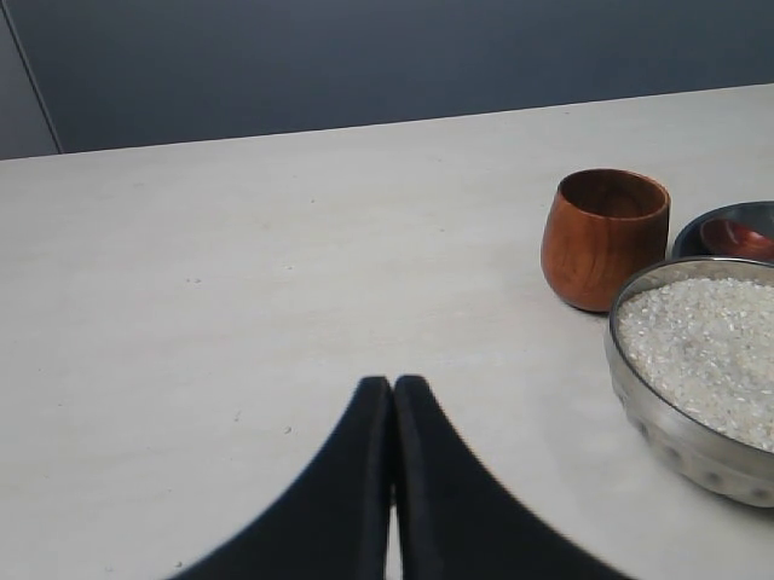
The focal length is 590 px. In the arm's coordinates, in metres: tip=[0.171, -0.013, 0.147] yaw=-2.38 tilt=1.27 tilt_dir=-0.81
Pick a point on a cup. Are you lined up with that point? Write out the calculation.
Cup: at (604, 237)
Spot straight below the gripper: below the picture
Gap right in the picture: about 0.126 m
Gap up in the picture: about 0.214 m
Picture right, in the arm's axes = (cos(yaw), sin(yaw)) = (cos(-2.38), sin(-2.38)) = (-0.724, -0.690)
Picture up, in the arm's axes = (-sin(yaw), cos(yaw)) = (0.690, -0.724)
Move = gap right * picture right + gap up * picture up = 0.126 * (-0.724, -0.690) + 0.214 * (0.690, -0.724) = (0.056, -0.242) m
New position = tip + move = (0.171, -0.013) + (0.056, -0.242) = (0.227, -0.255) m
Distance to move = sqrt(0.056^2 + (-0.242)^2) = 0.248 m
Lined up (within 0.02 m)? 0.248 >= 0.02, so no
